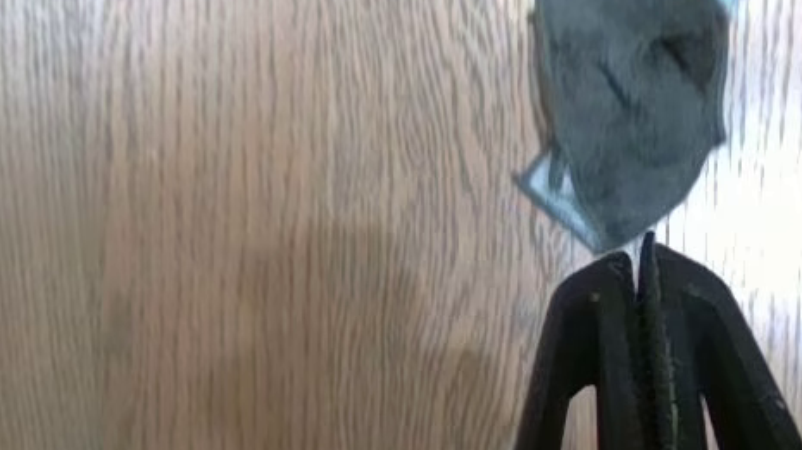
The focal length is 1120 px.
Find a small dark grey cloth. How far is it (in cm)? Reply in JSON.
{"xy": [633, 21], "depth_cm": 50.4}
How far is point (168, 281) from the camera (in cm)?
58.1
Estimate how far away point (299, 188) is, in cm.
57.6
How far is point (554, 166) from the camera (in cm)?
57.1
